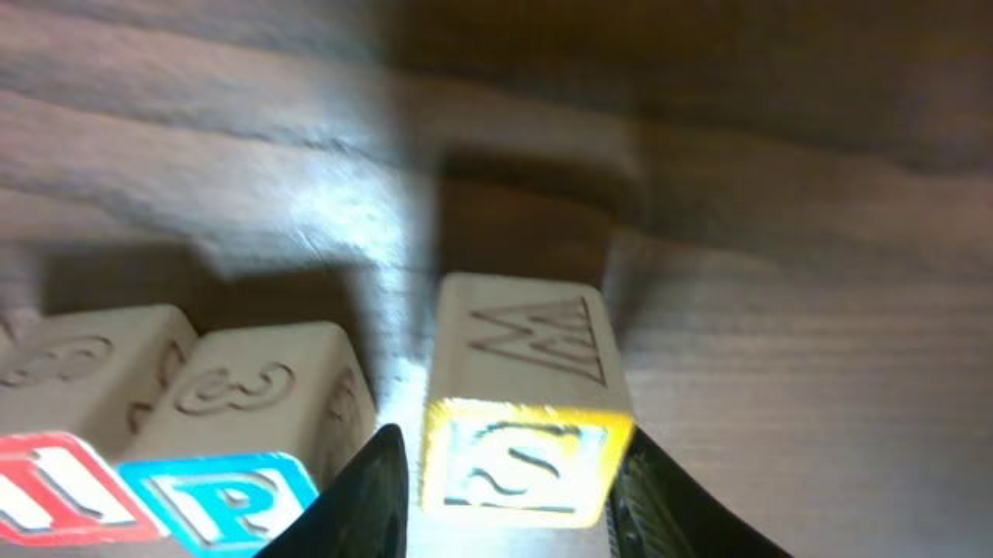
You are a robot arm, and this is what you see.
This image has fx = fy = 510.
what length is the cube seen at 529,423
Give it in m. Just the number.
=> 0.041
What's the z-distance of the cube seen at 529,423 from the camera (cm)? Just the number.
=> 7.0
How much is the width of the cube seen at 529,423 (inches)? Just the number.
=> 1.1
